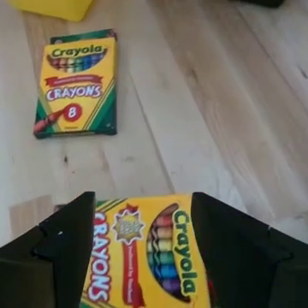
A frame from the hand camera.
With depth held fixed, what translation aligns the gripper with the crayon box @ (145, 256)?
7 mm to the right, 65 mm down
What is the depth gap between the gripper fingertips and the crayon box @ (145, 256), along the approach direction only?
45 mm
